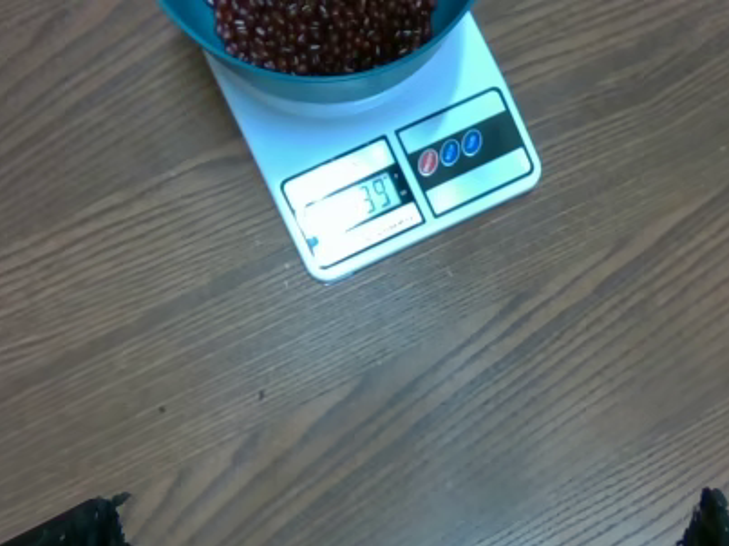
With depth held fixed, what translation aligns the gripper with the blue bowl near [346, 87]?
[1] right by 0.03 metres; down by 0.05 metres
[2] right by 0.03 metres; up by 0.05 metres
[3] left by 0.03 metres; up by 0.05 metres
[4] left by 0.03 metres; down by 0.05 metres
[3] left by 0.03 metres; up by 0.05 metres
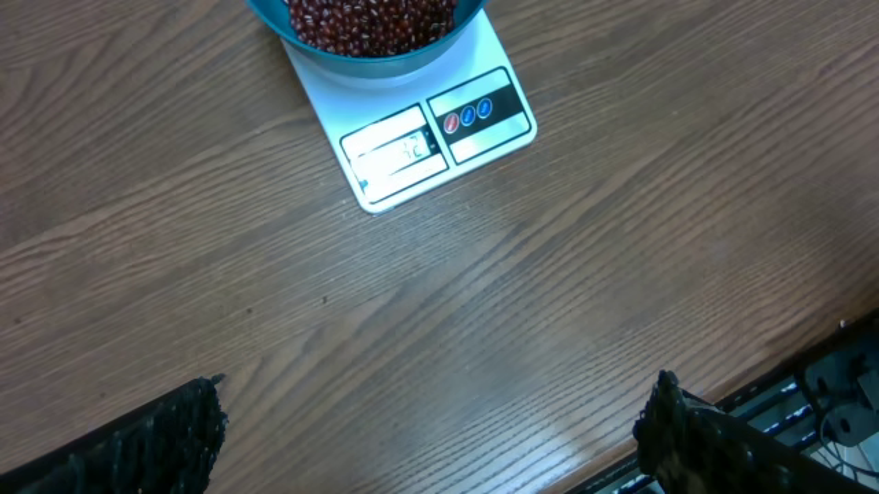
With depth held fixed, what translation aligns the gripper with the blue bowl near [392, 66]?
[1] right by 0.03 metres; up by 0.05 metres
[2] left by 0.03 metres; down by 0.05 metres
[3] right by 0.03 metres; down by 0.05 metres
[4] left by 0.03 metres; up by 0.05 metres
[4] left by 0.03 metres; up by 0.05 metres
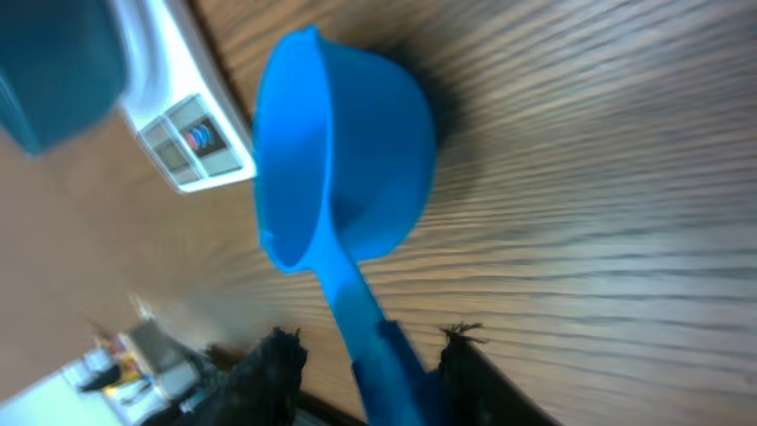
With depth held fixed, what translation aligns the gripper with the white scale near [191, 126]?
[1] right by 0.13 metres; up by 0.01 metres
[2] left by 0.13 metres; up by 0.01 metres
[2] left by 0.13 metres; up by 0.01 metres
